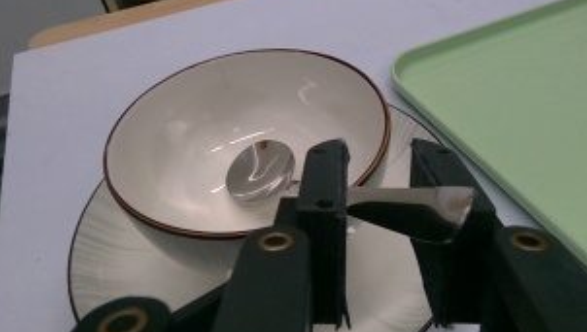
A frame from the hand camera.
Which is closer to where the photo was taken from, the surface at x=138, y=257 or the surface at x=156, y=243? The surface at x=156, y=243 is closer to the camera.
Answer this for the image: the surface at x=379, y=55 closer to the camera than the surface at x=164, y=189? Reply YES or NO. NO
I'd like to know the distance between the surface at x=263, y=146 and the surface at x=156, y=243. roughly 2.7 inches
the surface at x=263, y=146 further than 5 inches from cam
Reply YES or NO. YES
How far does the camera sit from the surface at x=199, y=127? It's about 8.1 inches away.
